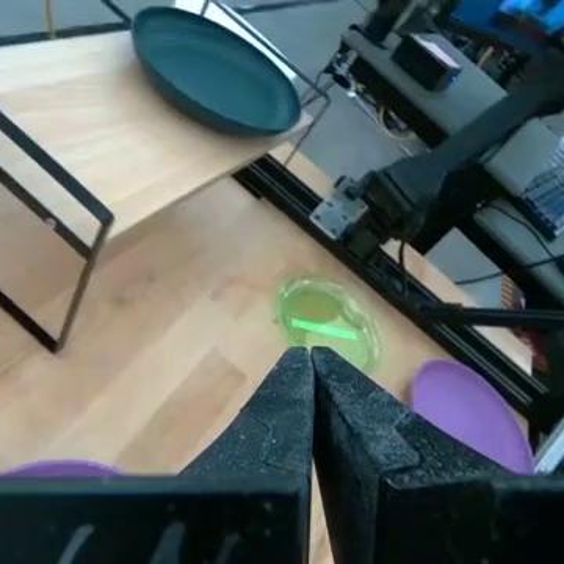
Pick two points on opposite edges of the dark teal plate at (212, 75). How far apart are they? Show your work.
Actual size ~ 18.4 cm
Opposite edges: (132, 28), (296, 122)
Size in pixels = sqrt((296 - 132)**2 + (122 - 28)**2) = 189 px
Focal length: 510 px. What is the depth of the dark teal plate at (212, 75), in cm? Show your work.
Distance from the camera = focal length * actual size / size in pixels = 510 * 18.4 / 189 = 49.7 cm
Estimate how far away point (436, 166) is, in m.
0.664
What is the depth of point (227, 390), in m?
0.505
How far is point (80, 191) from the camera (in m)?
0.317
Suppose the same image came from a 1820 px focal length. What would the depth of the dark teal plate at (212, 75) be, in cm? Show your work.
Distance from the camera = focal length * actual size / size in pixels = 1820 * 18.4 / 189 = 177.2 cm
